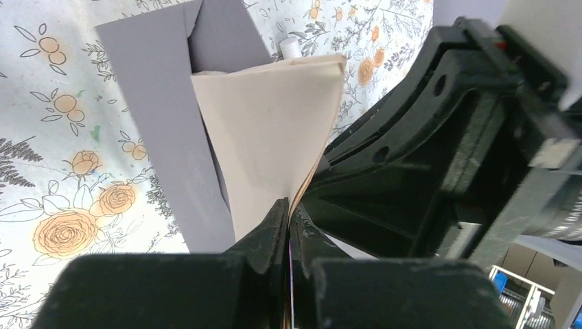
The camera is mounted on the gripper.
- depth check: pixel (66,61) beyond pixel (298,126)?
- yes
- Tell me the distance from the viewpoint to pixel (392,173). Give it in inches.
- 4.9 inches
- Estimate, in the real 3D scene, the distance from pixel (429,93) to pixel (526,314). Give it in inches.
- 175.4 inches
